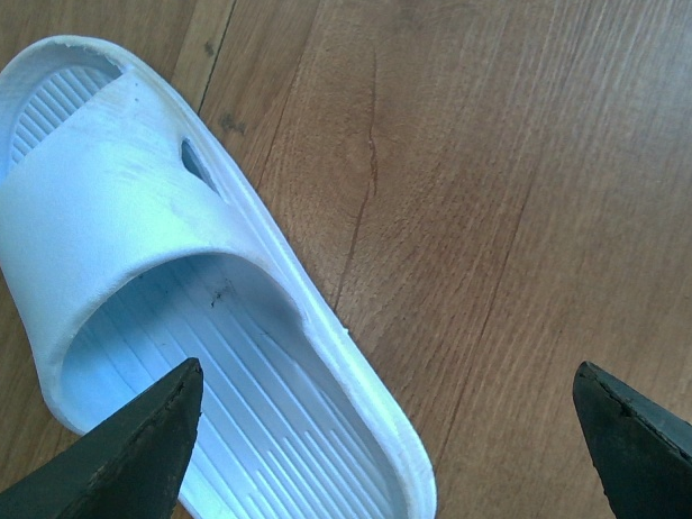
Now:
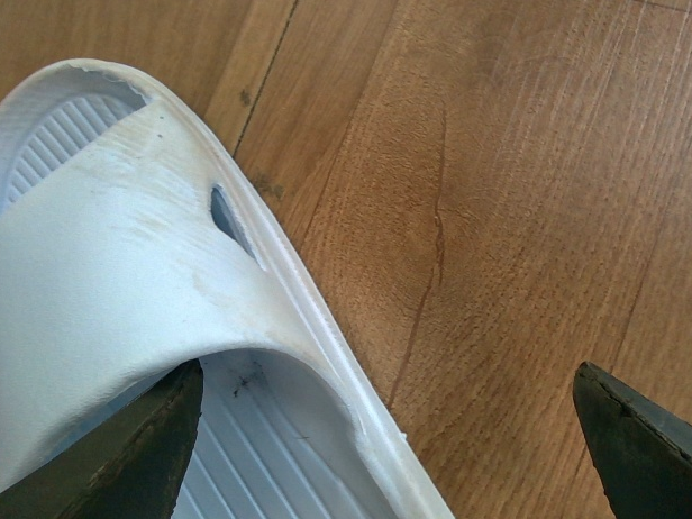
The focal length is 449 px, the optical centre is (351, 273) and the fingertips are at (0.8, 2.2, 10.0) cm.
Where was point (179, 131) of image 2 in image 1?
[152, 95]
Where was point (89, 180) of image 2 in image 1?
[83, 137]
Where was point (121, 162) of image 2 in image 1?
[107, 121]
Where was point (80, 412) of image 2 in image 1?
[96, 299]
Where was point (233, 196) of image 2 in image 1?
[198, 145]
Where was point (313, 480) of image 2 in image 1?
[277, 360]
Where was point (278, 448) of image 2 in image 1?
[247, 343]
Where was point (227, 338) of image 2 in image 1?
[197, 245]
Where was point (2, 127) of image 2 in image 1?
[1, 97]
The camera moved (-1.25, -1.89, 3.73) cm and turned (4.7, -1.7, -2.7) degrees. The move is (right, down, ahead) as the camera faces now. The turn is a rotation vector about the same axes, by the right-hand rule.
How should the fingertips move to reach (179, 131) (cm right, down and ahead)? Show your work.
In image 1: (152, 95)
Lens distortion: small
With the camera's turn undone = (152, 95) rotated by (-4.7, 1.7, 2.7) degrees = (181, 130)
Parallax in x = 181 − 179 = 2 px, too small to triangulate
Depth by eye ≈ 12.8 cm
Right of the camera = (x − centre x) × depth / focal length = (179 − 351) × 12.8 / 449 = -4.9 cm
Down from the camera = (y − centre y) × depth / focal length = (131 − 273) × 12.8 / 449 = -4.0 cm
Offset = (right, down, depth) − fingertips = (-4.9, -4.0, 12.8) − (0.8, 2.2, 10.0) = (-5.7, -6.2, 2.8) cm
Would the fingertips close on that exact spot? no
